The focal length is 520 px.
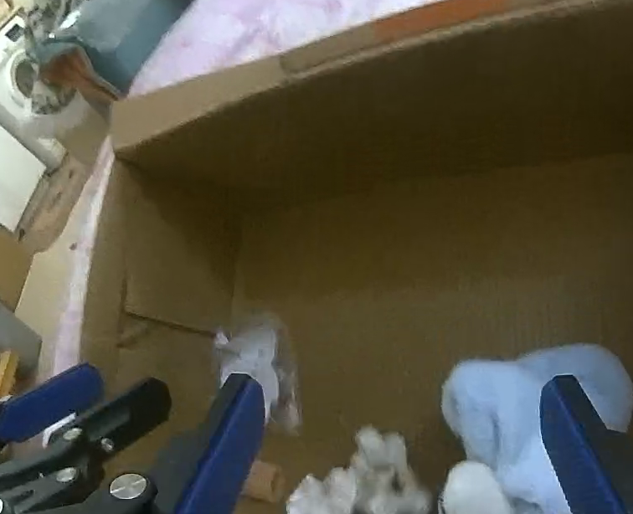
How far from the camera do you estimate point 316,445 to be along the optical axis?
0.26 metres

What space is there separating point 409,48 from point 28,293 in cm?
219.1

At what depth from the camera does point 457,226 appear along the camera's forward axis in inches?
9.66

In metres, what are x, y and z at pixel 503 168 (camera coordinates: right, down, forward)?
(0.090, -0.043, 0.236)

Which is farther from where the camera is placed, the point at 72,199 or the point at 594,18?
the point at 72,199

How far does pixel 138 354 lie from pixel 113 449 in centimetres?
10.8

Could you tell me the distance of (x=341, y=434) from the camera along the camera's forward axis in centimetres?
25.2

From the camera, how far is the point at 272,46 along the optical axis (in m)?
0.54

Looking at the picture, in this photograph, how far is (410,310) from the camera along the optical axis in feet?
0.82

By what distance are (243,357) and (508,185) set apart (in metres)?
0.18

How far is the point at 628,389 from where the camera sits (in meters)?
0.16

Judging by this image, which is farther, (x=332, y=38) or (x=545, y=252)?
(x=332, y=38)

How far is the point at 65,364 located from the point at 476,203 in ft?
1.24

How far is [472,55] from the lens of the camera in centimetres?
15.9

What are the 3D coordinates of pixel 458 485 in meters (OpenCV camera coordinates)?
(0.045, 0.077, 0.156)

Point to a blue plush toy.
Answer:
[535,427]

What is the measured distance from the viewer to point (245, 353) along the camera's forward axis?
298mm

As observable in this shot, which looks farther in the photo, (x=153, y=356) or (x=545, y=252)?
(x=153, y=356)
